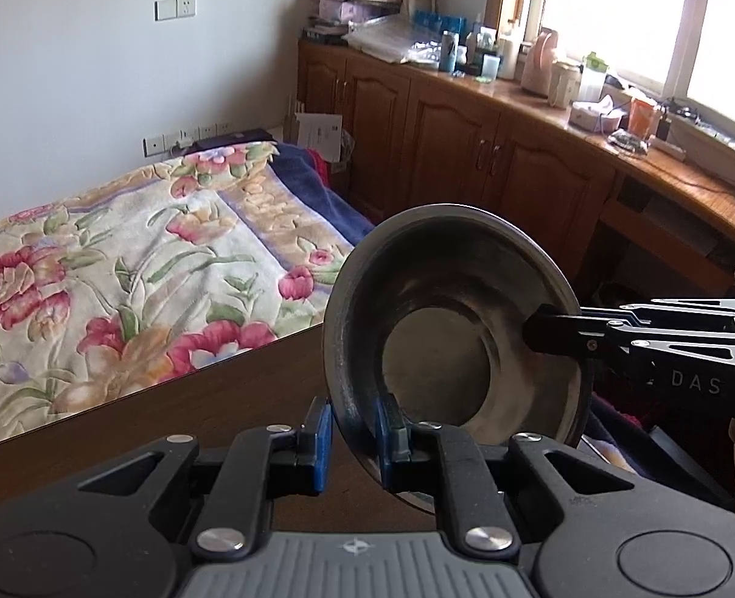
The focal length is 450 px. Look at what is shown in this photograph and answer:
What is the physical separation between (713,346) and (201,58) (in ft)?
6.492

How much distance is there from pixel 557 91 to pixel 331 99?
96.4cm

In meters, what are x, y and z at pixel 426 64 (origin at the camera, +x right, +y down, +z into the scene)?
(0.204, -0.805, 1.413)

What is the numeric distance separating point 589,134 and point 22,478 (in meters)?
1.275

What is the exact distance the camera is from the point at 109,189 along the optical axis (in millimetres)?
1027

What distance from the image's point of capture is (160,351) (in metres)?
0.669

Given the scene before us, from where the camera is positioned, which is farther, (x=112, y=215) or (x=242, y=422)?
(x=112, y=215)

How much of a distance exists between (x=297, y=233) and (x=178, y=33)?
123.6 centimetres

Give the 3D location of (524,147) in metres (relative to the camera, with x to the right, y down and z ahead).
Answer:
(0.438, -0.424, 1.170)

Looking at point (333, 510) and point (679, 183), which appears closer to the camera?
point (333, 510)

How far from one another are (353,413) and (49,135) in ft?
6.198

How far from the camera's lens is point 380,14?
1.654 meters

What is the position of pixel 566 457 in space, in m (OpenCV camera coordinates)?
(0.043, 0.034, 0.087)

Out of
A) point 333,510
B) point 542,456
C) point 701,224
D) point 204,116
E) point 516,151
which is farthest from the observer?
point 204,116

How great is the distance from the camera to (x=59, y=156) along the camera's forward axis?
1.470 metres

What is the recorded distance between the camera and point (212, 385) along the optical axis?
12.56 inches

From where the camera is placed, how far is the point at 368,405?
0.563 ft

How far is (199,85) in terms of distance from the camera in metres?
1.686

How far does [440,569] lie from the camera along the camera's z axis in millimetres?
54

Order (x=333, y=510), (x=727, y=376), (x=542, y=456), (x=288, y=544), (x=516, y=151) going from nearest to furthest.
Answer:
(x=288, y=544), (x=542, y=456), (x=727, y=376), (x=333, y=510), (x=516, y=151)

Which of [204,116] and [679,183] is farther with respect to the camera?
[204,116]

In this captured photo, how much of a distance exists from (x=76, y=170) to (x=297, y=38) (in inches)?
44.49

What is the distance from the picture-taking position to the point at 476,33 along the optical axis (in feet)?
4.717
